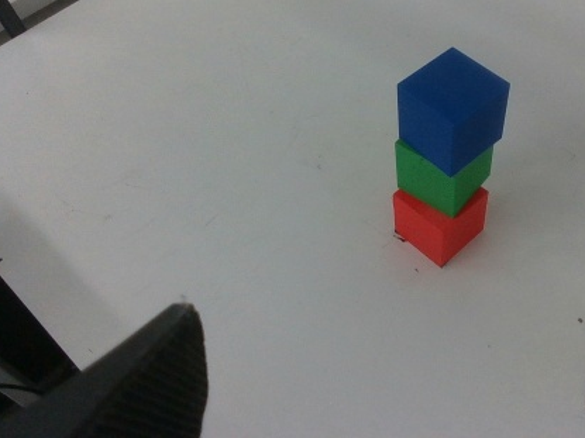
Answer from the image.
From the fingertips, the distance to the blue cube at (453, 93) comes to 28.0cm.
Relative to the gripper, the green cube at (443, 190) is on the right.
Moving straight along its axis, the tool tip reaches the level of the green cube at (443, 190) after 29.3cm.
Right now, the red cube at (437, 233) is 33.5cm from the gripper tips.
